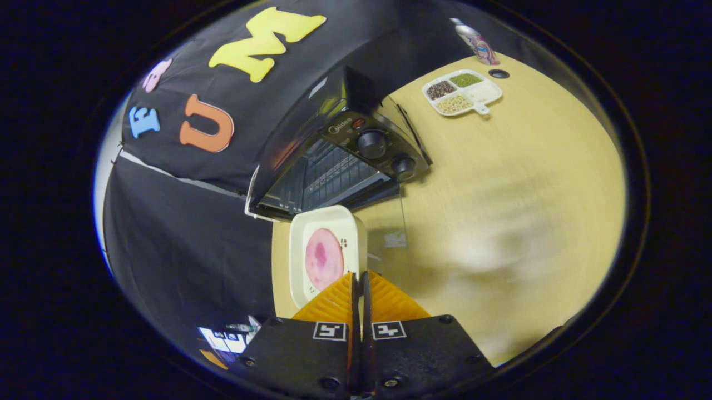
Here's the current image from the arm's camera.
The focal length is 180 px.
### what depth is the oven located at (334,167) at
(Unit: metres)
I'd say 0.447 m.

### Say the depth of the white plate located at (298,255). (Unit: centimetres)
About 21.5 cm from the camera.

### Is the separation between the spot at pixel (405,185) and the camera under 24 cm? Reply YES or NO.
NO.

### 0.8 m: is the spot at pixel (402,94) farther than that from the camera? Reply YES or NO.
NO.

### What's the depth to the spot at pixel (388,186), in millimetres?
Depth: 312 mm.

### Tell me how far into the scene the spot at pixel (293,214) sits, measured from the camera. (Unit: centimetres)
Roughly 44.5 cm.

